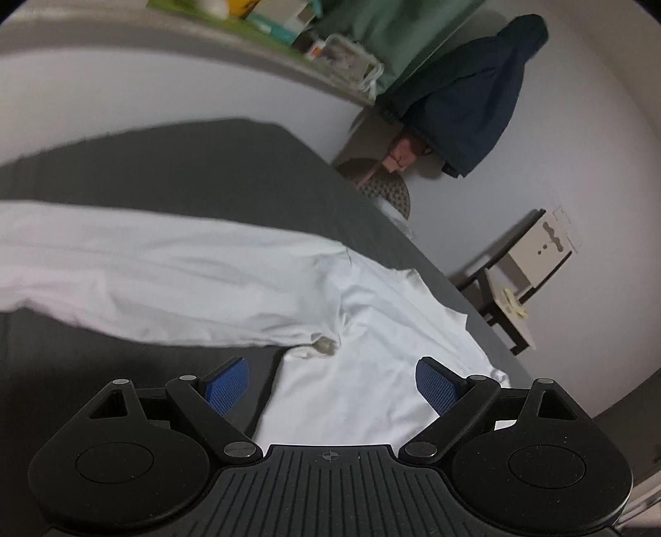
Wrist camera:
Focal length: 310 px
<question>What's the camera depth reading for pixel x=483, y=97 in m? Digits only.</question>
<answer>1.004</answer>
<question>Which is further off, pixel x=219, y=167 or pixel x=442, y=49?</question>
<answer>pixel x=442, y=49</answer>
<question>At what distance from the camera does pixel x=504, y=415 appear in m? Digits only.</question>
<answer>0.087</answer>
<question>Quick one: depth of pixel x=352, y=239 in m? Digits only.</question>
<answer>0.477</answer>
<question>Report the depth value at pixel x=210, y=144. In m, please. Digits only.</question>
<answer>0.378</answer>
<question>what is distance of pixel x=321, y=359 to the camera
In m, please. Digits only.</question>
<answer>0.285</answer>
